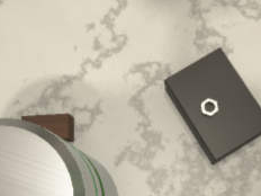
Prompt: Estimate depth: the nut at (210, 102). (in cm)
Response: I'd say 26.4 centimeters.

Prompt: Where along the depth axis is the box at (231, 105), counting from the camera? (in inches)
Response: The box at (231, 105) sits about 10.5 inches away.

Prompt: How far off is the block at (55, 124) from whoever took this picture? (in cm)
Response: Around 28.7 centimeters.

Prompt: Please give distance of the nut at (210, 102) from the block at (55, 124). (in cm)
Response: It comes to 10.1 centimeters.

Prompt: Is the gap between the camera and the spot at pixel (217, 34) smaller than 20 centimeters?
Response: no

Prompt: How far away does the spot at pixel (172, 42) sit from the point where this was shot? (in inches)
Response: That's 12.1 inches.

